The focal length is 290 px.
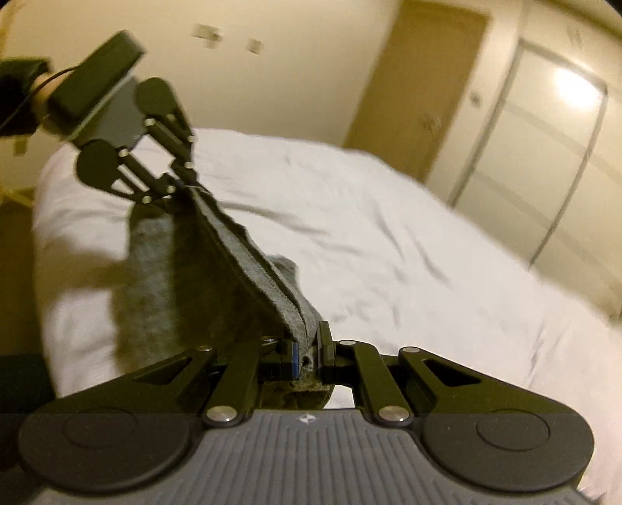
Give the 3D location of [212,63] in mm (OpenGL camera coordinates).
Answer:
(-563, 1153, -1322)

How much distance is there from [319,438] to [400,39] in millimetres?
2556

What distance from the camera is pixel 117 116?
0.209 m

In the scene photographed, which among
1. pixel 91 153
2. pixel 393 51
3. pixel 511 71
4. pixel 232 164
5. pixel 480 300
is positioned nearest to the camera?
pixel 91 153

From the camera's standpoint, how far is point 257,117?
174.6cm

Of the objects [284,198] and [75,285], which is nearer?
[75,285]

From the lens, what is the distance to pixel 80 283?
0.245 metres

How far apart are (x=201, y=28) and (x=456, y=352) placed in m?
1.808

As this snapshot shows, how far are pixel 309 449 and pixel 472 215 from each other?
2.085 metres

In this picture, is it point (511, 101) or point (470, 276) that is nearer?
point (470, 276)

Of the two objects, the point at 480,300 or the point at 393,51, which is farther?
the point at 393,51

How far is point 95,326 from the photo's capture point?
21.4cm

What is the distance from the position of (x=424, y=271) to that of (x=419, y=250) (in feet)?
0.244

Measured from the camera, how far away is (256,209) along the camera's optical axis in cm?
53.0

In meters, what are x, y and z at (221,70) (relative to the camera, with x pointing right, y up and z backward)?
(-0.518, 1.135, -1.382)

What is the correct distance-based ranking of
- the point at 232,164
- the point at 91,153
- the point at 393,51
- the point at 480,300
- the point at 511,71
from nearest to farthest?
the point at 91,153 < the point at 480,300 < the point at 232,164 < the point at 511,71 < the point at 393,51

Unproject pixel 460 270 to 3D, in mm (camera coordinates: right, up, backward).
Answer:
(356, -20, -614)

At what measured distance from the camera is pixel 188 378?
0.219ft

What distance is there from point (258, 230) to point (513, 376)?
1.570 ft

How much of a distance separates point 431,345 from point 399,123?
201.5cm

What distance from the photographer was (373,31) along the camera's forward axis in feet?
5.552

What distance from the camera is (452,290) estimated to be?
0.532 m

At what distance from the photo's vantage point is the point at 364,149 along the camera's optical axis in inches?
86.34
